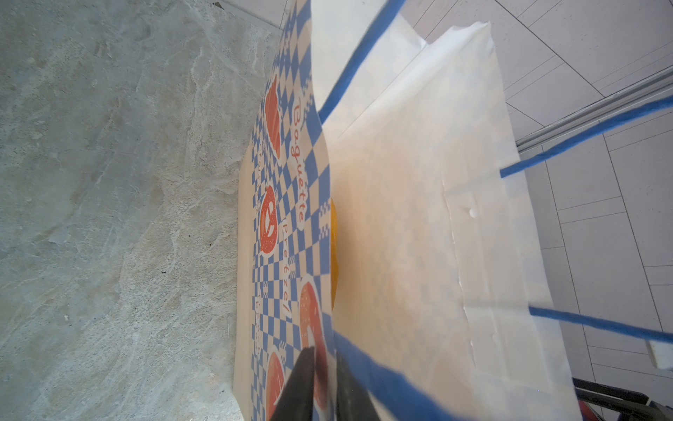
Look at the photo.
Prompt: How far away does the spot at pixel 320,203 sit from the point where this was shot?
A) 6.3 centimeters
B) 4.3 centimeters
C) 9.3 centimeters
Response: C

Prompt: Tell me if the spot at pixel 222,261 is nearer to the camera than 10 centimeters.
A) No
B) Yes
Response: A

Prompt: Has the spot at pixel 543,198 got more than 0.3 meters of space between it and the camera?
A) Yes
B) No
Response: A

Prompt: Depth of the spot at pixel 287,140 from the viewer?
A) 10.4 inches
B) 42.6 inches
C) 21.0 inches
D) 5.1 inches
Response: D

